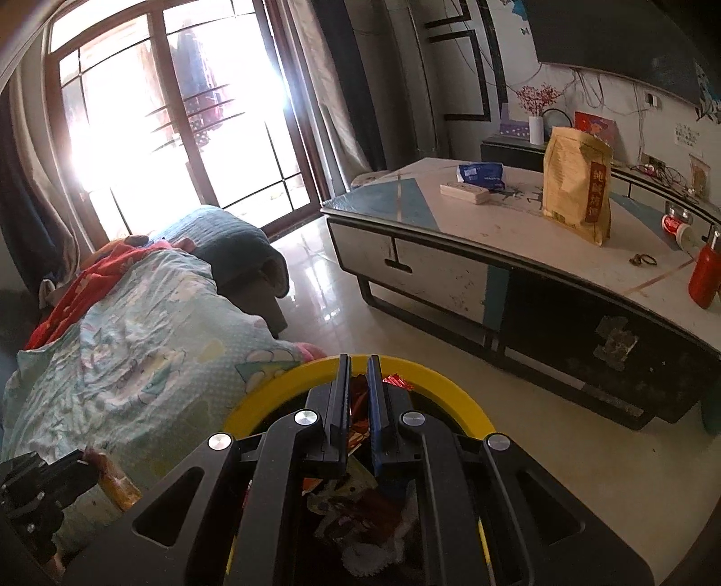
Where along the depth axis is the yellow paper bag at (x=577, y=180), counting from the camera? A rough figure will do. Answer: about 43 cm
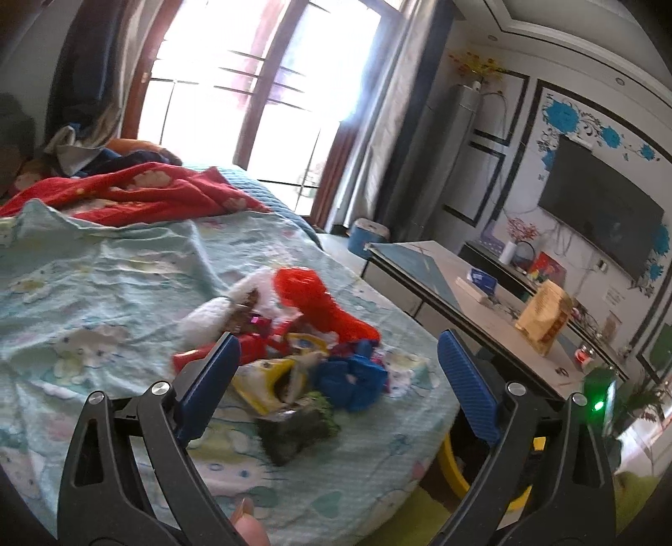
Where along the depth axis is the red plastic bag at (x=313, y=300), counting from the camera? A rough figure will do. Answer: about 28 cm
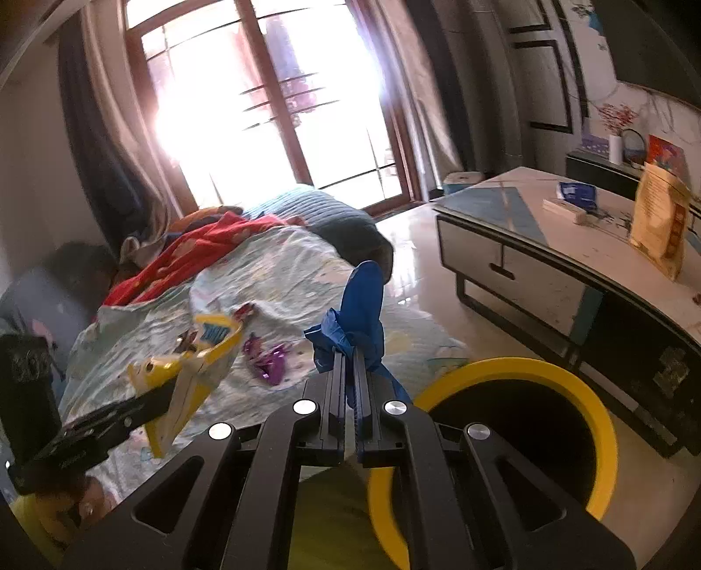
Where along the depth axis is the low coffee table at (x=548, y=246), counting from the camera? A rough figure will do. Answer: about 55 cm
